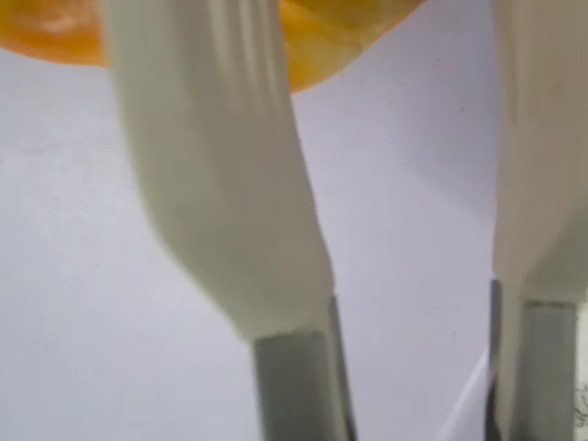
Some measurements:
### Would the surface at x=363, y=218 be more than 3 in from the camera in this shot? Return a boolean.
true

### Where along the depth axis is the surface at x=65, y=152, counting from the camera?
Around 5.4 in.

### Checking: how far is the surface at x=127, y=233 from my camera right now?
About 5.8 in from the camera.

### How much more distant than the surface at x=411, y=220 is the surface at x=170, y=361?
Depth difference is 1.4 in.

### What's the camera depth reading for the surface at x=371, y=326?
Depth: 5.8 in.

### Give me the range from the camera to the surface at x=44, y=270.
About 6.1 in.

